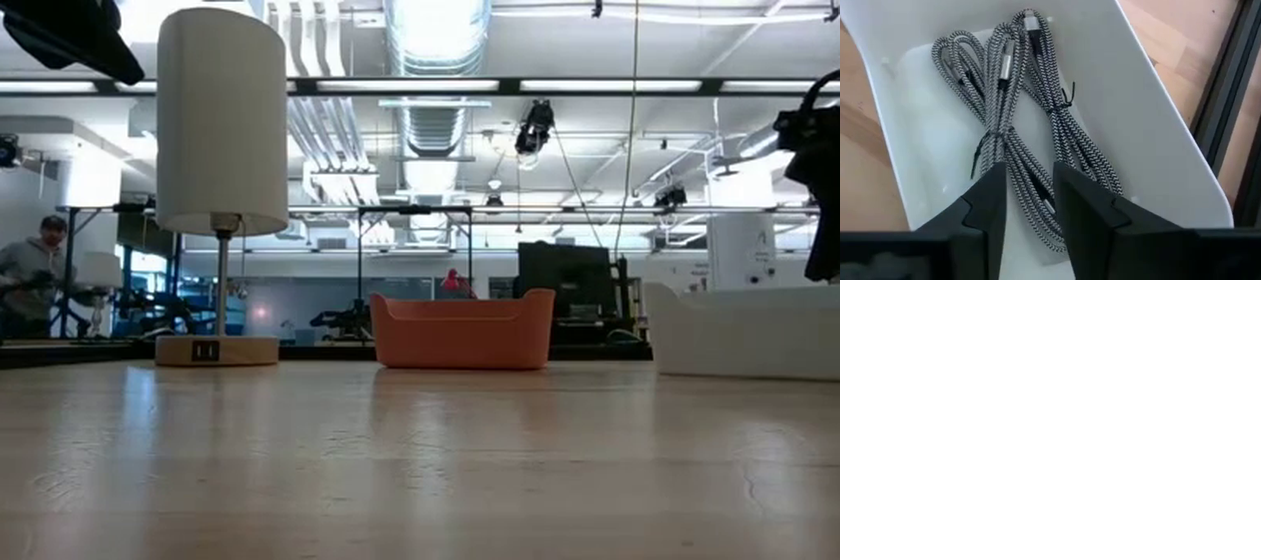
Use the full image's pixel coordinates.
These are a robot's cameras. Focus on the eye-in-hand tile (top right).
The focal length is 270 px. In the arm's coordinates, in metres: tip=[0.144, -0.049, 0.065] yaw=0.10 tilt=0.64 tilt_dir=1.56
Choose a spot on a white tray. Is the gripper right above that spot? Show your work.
White tray: at (1143, 108)
Going straight down, the gripper lands at: (1018, 187)
Error right in the image: about 0.062 m
Error up in the image: about 0.040 m
Image right, in the arm's axes = (cos(yaw), sin(yaw)) = (cos(0.10), sin(0.10)) = (0.995, 0.100)
Image up, in the arm's axes = (-sin(yaw), cos(yaw)) = (-0.100, 0.995)
Move = error right * image right + error up * image up = 0.062 * (0.995, 0.100) + 0.040 * (-0.100, 0.995) = (0.058, 0.046) m
Target = tip + move = (0.144, -0.049) + (0.058, 0.046) = (0.202, -0.003) m
Distance to move = sqrt(0.058^2 + 0.046^2) = 0.074 m
Lined up (within 0.02 m)? 0.074 >= 0.02, so no
